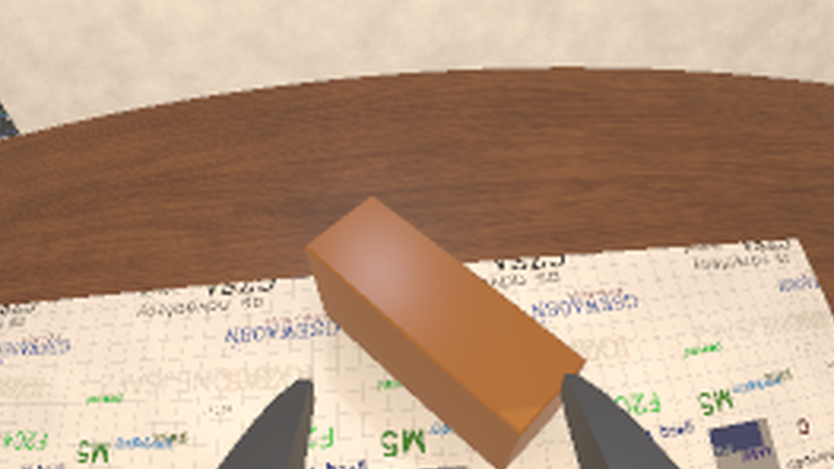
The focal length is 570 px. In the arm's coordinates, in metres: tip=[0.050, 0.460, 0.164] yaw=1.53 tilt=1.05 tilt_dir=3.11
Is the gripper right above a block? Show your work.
Block: at (442, 331)
Where the gripper would land, going straight down: (435, 463)
Error right in the image ≈ 0.003 m
Error up in the image ≈ 0.041 m
Image right, in the arm's axes = (cos(yaw), sin(yaw)) = (cos(1.53), sin(1.53)) = (0.041, 0.999)
Image up, in the arm's axes = (-sin(yaw), cos(yaw)) = (-0.999, 0.041)
Move = error right × image right + error up × image up = 0.003 × (0.041, 0.999) + 0.041 × (-0.999, 0.041) = (-0.041, 0.005) m
New position = tip + move = (0.050, 0.460) + (-0.041, 0.005) = (0.009, 0.465) m
Distance to move = √((-0.041)² + 0.005²) = 0.041 m
Lined up (within 0.02 m)? 0.041 ≥ 0.02, so no
